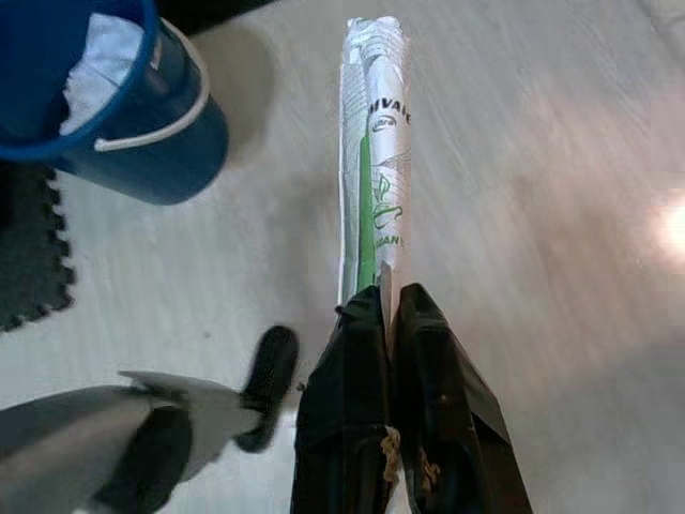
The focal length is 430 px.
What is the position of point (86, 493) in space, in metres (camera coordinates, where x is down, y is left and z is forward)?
(0.166, 0.178, 0.298)

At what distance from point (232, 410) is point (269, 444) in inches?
8.89

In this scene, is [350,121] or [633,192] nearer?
[350,121]

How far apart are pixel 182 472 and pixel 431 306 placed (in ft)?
1.196

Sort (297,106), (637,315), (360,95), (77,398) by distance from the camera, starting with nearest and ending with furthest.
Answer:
(360,95), (77,398), (637,315), (297,106)

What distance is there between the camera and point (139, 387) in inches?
14.87

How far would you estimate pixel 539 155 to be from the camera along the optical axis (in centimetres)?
70.3

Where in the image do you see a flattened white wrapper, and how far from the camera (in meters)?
(370,160), 0.123 meters

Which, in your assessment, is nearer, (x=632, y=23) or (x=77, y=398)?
(x=77, y=398)

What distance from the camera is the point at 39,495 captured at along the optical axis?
0.847ft

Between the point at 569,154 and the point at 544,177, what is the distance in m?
0.056

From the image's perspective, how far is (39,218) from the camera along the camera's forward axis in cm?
84.4

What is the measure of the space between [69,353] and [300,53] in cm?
69.3

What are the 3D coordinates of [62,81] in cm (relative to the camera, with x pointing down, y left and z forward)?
(-28.3, 46.5, 71.4)

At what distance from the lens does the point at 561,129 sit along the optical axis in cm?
70.8

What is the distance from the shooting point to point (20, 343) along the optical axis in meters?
0.771

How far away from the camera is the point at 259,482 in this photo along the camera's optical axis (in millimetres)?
655

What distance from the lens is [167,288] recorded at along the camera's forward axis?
753 mm
